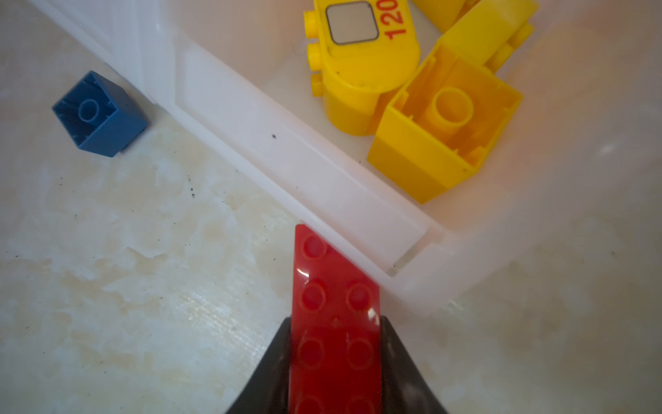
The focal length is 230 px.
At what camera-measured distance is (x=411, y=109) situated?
8.4 centimetres

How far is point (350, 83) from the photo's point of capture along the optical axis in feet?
0.294

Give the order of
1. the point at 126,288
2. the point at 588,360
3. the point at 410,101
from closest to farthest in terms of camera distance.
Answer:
the point at 410,101 < the point at 588,360 < the point at 126,288

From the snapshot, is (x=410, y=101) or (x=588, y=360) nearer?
(x=410, y=101)

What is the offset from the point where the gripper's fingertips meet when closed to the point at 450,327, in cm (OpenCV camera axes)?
(6.5, 1.4, 3.3)

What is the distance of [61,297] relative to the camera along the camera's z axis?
0.148 m

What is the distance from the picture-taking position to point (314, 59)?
97 mm

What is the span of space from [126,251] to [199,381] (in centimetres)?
8.8

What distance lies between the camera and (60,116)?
0.135m

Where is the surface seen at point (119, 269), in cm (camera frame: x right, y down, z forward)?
(-13.5, 4.0, 14.7)

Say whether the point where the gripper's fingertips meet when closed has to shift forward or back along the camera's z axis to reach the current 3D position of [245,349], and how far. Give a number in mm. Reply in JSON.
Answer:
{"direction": "forward", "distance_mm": 41}

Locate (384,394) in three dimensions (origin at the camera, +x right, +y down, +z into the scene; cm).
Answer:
(1.4, 4.8, 6.2)

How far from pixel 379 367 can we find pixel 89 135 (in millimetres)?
188

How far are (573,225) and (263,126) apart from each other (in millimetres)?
166

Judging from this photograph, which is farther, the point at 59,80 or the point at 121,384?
the point at 59,80

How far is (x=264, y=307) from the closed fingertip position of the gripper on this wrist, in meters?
0.059

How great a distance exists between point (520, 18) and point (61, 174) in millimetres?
268

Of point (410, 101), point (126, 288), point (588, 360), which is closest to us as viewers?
point (410, 101)

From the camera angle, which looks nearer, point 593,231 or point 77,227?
point 593,231

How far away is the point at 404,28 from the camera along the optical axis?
0.090 m

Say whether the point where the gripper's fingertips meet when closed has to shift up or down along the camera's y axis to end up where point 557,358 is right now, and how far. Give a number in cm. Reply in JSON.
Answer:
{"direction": "down", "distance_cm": 2.7}

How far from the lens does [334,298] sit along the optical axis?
79mm

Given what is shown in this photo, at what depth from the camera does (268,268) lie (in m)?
0.139

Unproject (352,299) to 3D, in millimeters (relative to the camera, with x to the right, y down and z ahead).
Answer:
(7, 31, 79)

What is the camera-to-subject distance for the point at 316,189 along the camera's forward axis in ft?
0.216

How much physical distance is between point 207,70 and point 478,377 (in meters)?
0.180

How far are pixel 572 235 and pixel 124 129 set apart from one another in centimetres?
26.6
